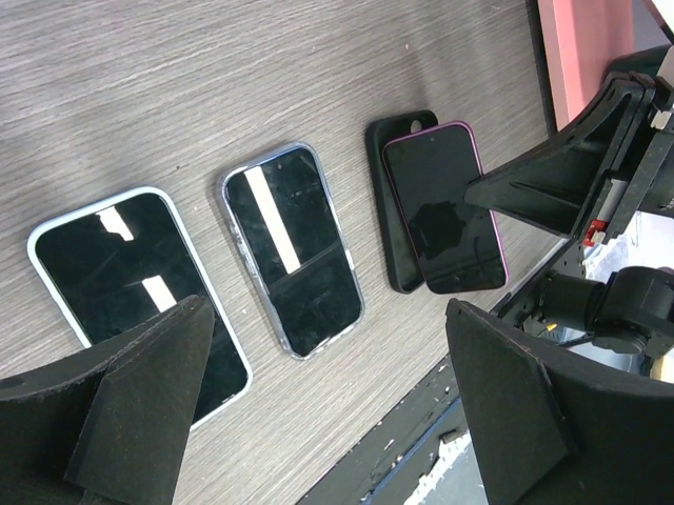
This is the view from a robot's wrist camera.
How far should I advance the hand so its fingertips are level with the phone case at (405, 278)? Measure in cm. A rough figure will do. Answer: About 14 cm
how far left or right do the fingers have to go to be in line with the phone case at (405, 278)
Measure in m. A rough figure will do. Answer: 0.07 m right
